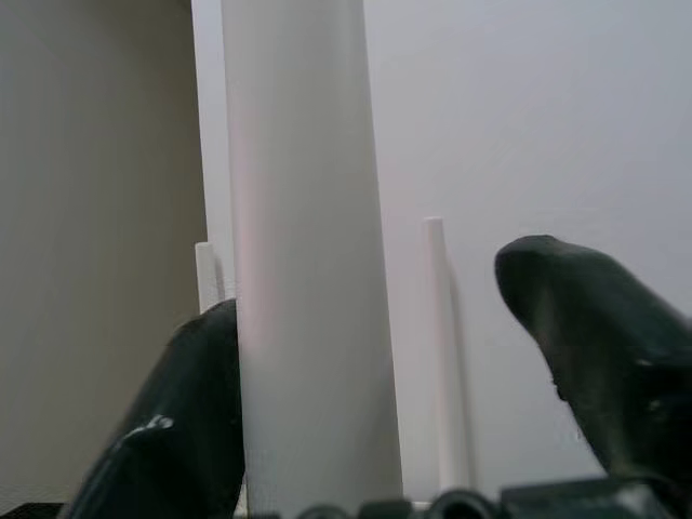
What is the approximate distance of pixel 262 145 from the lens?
3.05 inches

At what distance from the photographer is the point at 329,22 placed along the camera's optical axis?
0.254 feet

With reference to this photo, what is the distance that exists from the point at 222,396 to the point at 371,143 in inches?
2.08

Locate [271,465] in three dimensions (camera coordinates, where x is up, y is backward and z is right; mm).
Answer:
(-36, -74, -13)

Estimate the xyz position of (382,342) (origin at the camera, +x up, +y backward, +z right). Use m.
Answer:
(-0.016, -0.081, 0.007)

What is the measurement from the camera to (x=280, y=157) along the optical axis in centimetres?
7.6

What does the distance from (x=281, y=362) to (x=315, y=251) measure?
0.02 meters

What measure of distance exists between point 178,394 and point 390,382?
0.04 metres

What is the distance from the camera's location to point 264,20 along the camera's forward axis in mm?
77

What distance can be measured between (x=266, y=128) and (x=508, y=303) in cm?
6.1

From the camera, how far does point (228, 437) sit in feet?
0.24

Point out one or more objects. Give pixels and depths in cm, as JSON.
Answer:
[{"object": "leg", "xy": [308, 249], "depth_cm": 7.5}]

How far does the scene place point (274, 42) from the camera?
0.08 metres

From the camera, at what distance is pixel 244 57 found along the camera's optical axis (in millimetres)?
79

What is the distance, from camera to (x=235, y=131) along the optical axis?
8.2cm
